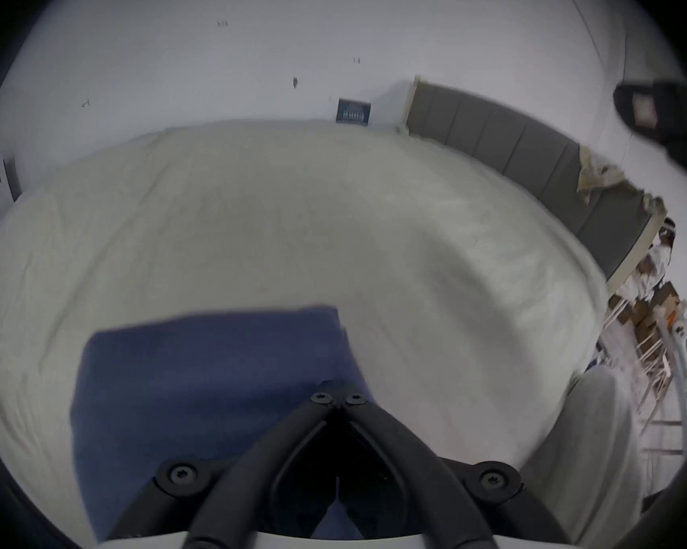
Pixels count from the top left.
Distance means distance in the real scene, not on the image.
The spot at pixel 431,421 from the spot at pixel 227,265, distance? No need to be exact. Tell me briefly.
It's about 221 mm.
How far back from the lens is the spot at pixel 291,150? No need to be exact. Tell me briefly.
443 mm from the camera.
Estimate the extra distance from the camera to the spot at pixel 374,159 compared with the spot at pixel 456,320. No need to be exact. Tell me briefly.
Approximately 275 mm.
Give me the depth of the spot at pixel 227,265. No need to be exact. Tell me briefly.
Around 199 mm.
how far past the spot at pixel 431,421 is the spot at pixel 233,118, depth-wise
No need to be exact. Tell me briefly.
About 618 mm.
